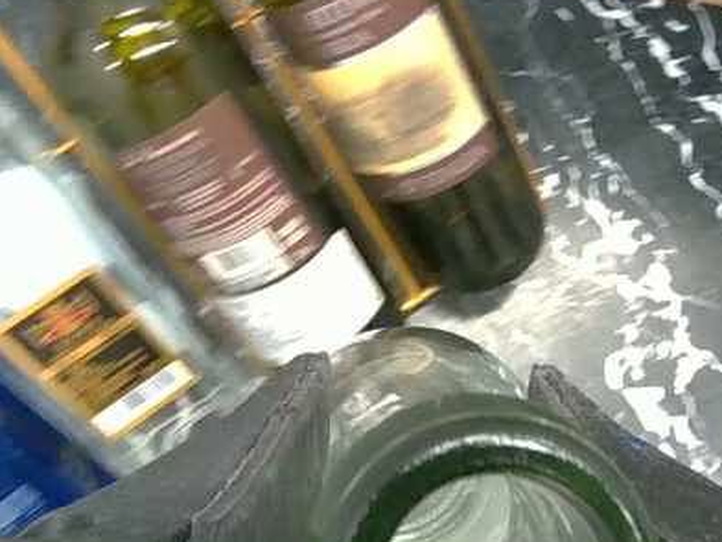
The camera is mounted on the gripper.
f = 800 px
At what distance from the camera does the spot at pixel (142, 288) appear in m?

0.327 m

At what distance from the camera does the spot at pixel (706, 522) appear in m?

0.071 m

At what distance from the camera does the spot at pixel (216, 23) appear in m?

0.311 m

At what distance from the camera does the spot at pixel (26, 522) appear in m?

0.346 m

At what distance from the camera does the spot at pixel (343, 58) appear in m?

0.317 m

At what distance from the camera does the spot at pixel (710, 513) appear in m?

0.075 m

